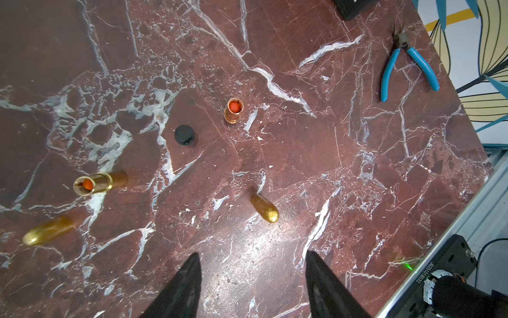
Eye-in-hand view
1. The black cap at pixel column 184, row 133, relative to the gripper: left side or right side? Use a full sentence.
Relative to my fingers, the black cap at pixel column 184, row 133 is on my left.
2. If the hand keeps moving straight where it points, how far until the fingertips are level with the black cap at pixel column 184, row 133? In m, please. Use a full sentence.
Looking down the gripper's axis, the fingertips are behind the black cap at pixel column 184, row 133 by 0.114 m.
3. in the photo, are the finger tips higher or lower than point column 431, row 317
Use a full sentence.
In the photo, the finger tips appear higher than point column 431, row 317.
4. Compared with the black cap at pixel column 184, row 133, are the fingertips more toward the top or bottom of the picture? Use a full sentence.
The fingertips are nearer the bottom of the picture than the black cap at pixel column 184, row 133.
